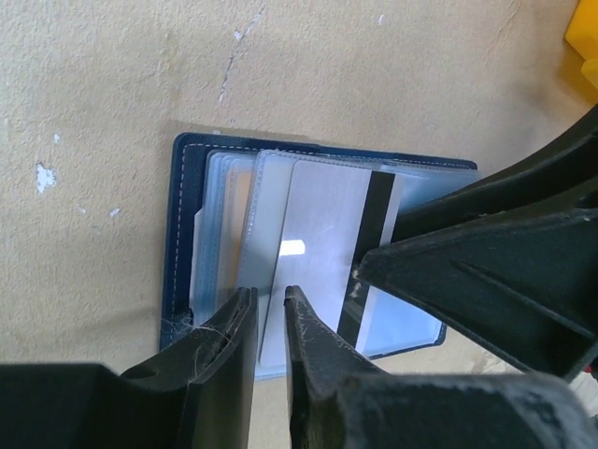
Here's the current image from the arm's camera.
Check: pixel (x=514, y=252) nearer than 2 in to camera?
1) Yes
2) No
2
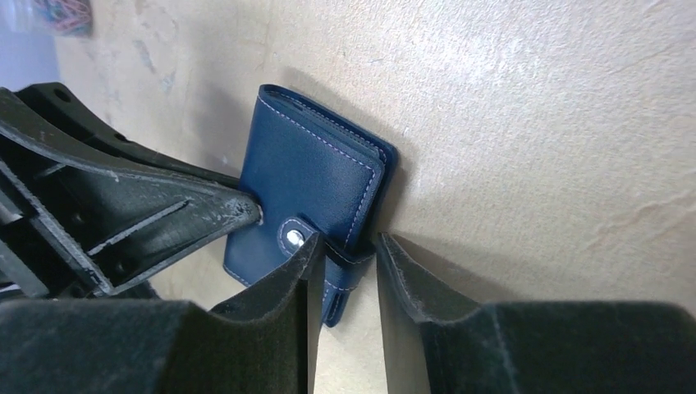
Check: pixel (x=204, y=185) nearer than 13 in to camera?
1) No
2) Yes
2
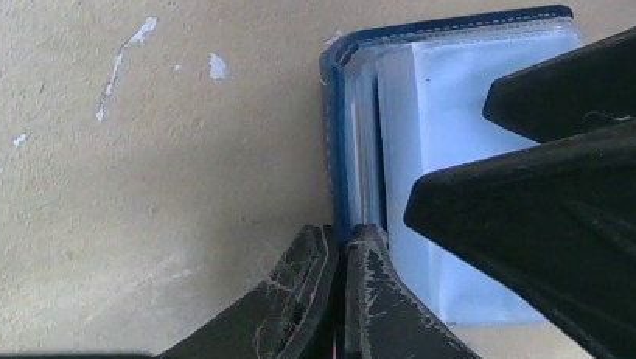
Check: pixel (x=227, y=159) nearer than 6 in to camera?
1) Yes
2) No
2
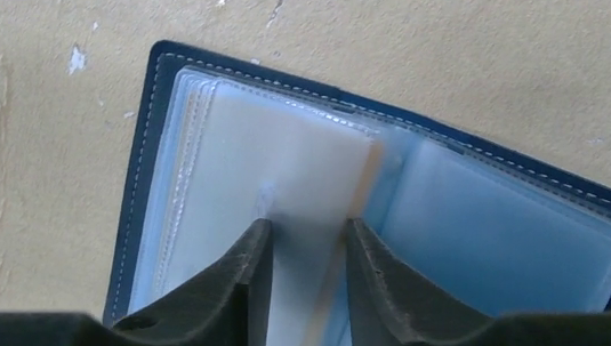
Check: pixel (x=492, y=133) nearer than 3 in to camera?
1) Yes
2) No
2
